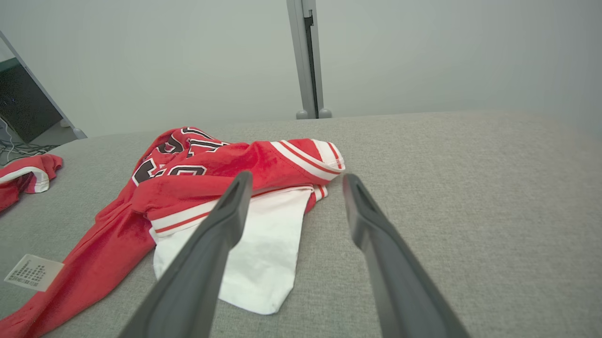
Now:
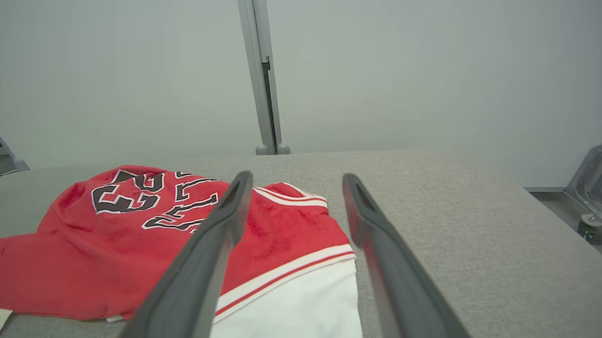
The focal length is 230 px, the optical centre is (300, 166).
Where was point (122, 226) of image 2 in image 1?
[182, 185]
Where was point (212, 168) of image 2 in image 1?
[258, 132]
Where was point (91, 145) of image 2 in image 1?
[139, 114]
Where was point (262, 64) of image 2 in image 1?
[304, 19]
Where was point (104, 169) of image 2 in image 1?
[155, 134]
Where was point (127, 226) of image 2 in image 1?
[187, 186]
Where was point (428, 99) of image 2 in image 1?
[496, 53]
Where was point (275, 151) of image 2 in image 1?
[317, 116]
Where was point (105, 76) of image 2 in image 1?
[147, 44]
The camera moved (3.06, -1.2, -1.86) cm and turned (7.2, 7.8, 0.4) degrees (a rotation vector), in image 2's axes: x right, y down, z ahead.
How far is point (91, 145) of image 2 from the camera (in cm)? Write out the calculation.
In image 1: (139, 114)
Lens distortion: too large to triangulate
Depth ≈ 76.3 cm
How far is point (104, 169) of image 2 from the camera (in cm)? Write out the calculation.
In image 1: (155, 134)
Lens distortion: small
Corrected for the turn = (155, 134) rotated by (-7.2, -7.8, -0.4) degrees = (108, 163)
Disparity in y = 163 − 169 = -6 px, too small to triangulate
Depth ≈ 45.1 cm
